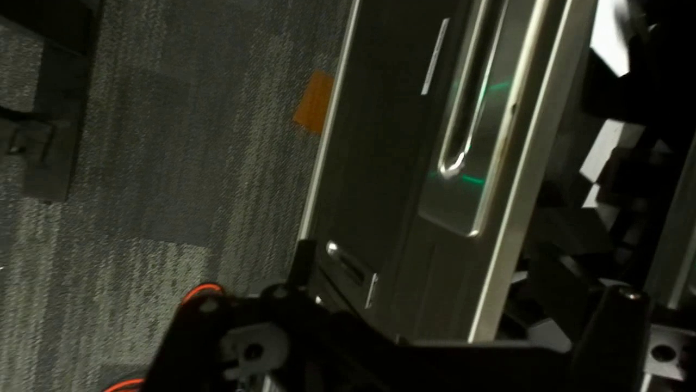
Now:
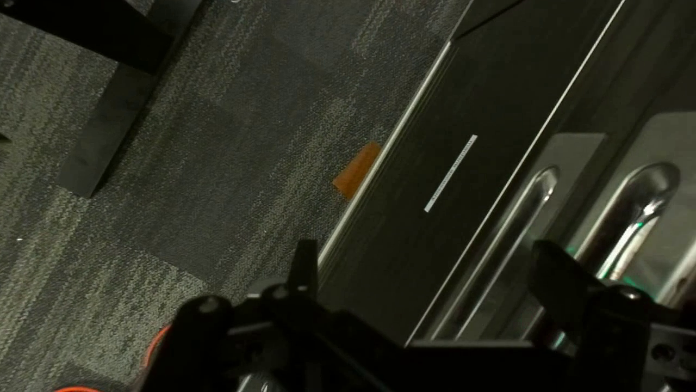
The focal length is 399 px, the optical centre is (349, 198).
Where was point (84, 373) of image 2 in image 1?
[122, 369]
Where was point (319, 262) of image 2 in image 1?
[313, 188]
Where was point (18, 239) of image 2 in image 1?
[0, 268]
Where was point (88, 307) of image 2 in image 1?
[101, 308]
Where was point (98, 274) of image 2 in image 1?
[98, 275]
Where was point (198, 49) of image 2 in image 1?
[118, 19]
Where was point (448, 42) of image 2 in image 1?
out of view
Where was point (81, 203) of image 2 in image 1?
[53, 211]
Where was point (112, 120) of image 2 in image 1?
[57, 117]
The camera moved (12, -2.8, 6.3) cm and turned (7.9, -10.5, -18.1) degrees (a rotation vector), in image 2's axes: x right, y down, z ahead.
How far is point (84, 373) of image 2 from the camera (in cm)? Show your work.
Match in image 1: (122, 369)
Lens distortion: small
With the camera's turn undone = (122, 369) rotated by (-7.9, 10.5, 18.1) degrees = (153, 350)
Shift in x = 153 - 84 = 69 px
Pixels from centre = 153 - 349 = -196 px
Depth = (focal length * move right - pixels from centre * move ahead) / shift = (399 * 12 - (-196) * 6.3) / 69 = (4788 - (-1234.8)) / 69 = 6022.8 / 69 = 87.3 cm
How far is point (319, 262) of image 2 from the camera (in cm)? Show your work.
Match in image 1: (313, 188)
Lens distortion: small
With the camera's turn undone = (313, 188) rotated by (-7.9, 10.5, 18.1) degrees = (381, 243)
Shift in x = 381 - 319 = 62 px
Pixels from centre = 381 - 349 = 32 px
Depth = (focal length * move right - pixels from centre * move ahead) / shift = (399 * 12 - 32 * 6.3) / 62 = (4788 - 201.6) / 62 = 4586.4 / 62 = 74.0 cm
